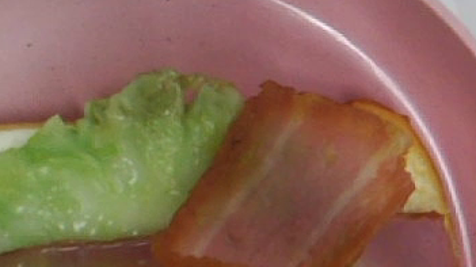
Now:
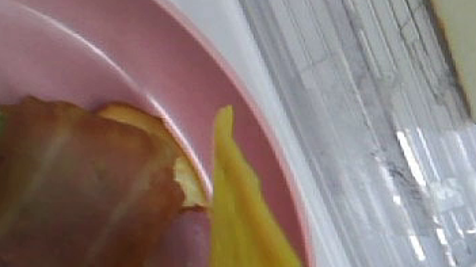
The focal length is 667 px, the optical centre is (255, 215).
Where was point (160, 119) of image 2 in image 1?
[407, 117]
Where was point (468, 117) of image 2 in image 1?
out of view
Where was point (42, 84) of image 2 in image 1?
[294, 77]
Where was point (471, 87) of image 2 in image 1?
out of view
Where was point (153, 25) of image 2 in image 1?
[410, 18]
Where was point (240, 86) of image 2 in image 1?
out of view
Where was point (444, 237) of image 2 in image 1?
out of view
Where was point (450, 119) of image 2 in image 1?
out of view
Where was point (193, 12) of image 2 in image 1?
out of view
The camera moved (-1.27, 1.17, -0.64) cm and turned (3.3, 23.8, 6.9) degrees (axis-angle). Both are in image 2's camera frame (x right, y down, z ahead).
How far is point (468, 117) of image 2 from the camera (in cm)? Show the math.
Same point in image 1: out of view, so can't triangulate
Depth ~ 31.7 cm
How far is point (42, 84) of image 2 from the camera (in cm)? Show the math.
Same point in image 1: (294, 77)
Lens distortion: small
Without the rotation = (294, 77) rotated by (-3.3, -23.8, -6.9) degrees = (-8, 123)
Shift in x = -8 - 42 = -50 px
Pixels from centre = -8 - 255 = -263 px
Depth = (focal length * move right - pixels from centre * move ahead) / shift = (667 * (-1.27) - (-263) * (-0.64)) / (-50) = (-847.09 - 168.32) / (-50) = -1015.41 / (-50) = 20.3 cm
